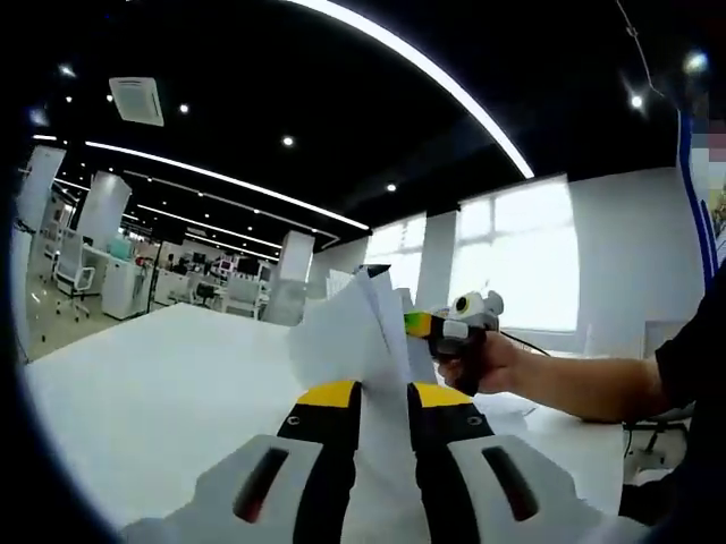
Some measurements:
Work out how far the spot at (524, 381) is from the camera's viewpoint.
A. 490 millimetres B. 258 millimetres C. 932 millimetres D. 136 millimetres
B.
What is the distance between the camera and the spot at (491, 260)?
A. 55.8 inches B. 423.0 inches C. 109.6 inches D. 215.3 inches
C.
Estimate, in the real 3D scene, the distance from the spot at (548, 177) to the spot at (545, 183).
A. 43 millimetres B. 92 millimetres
B.
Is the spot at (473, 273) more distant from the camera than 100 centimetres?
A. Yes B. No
A.
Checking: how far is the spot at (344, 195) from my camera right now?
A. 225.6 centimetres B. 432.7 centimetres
B.
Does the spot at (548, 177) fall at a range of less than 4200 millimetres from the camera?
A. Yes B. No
A.
